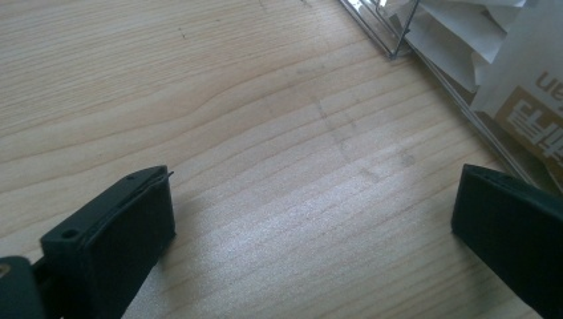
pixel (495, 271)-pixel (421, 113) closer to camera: pixel (495, 271)
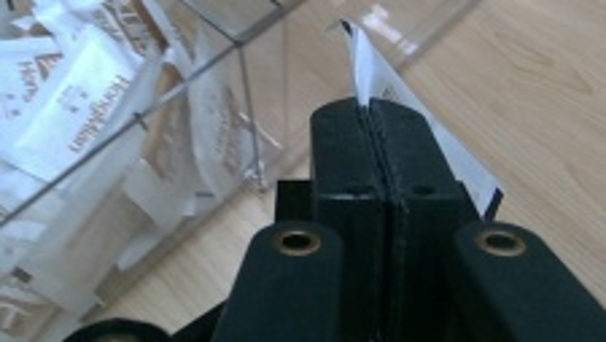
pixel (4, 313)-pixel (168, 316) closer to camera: pixel (4, 313)
